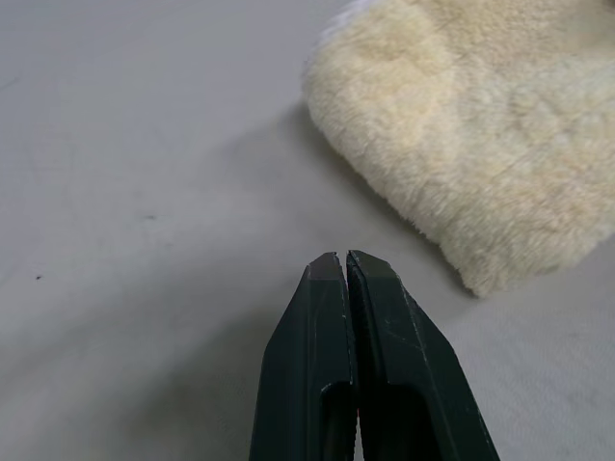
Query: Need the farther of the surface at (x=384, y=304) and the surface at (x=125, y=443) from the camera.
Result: The surface at (x=125, y=443) is deeper.
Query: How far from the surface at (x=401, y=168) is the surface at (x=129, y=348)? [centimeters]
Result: That's roughly 9.6 cm.
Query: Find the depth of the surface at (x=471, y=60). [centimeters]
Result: It's 12.2 cm away.
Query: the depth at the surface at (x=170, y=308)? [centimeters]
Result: That's 11.7 cm.
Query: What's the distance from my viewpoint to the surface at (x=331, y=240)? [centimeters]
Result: Roughly 12.4 cm from the viewpoint.
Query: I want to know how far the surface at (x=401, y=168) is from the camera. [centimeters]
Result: Somewhere near 11.4 cm.
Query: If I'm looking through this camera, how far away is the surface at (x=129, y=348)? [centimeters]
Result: I'd estimate 11.0 cm.
